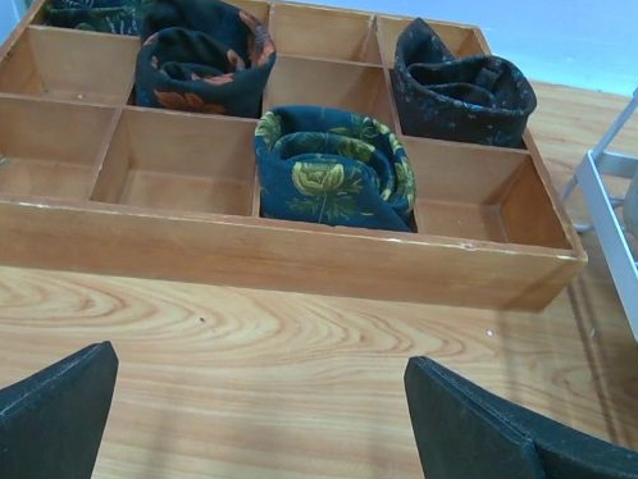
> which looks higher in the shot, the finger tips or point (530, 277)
Point (530, 277).
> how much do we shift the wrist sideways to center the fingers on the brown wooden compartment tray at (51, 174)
Left 138 mm.
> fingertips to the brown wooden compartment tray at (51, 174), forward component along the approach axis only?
181 mm.
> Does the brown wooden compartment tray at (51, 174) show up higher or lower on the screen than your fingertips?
Higher.
